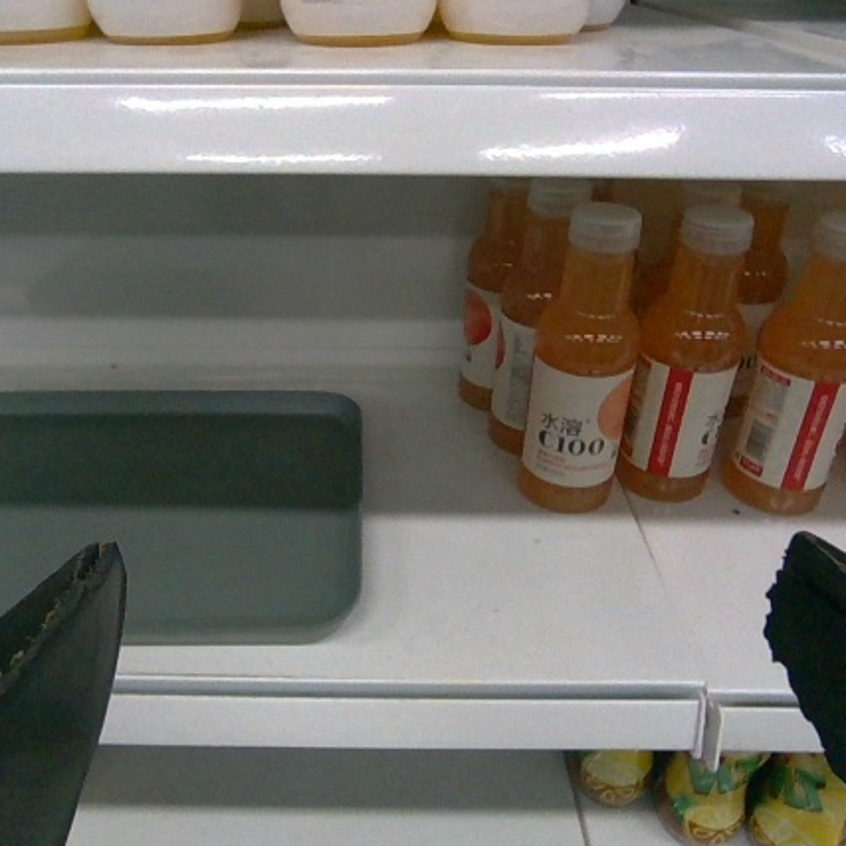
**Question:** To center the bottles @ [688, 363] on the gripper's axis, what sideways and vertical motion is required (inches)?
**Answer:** right by 7.1 inches; down by 6.4 inches

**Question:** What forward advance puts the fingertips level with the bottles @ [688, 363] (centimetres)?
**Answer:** 35.3 centimetres

